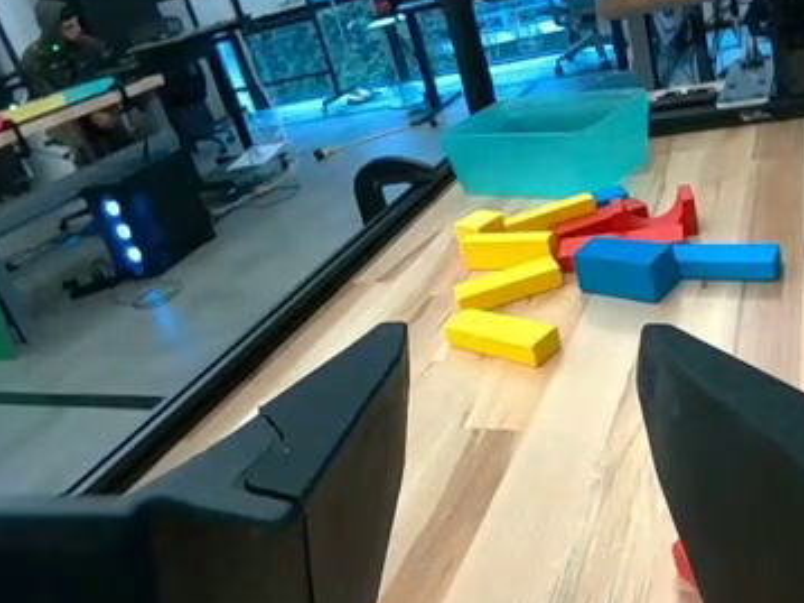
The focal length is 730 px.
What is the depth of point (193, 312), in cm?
287.7
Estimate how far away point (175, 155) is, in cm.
355.3
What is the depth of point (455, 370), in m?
0.457
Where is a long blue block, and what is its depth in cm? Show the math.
Location: (708, 261)
Edge pixels: (677, 263), (780, 263)
Size in pixels = 780 − 677 = 103 px
Real size ≈ 6.2 cm
Distance from the camera = focal length × real size ÷ size in pixels = 730 × 6.2 ÷ 103 = 43.9 cm
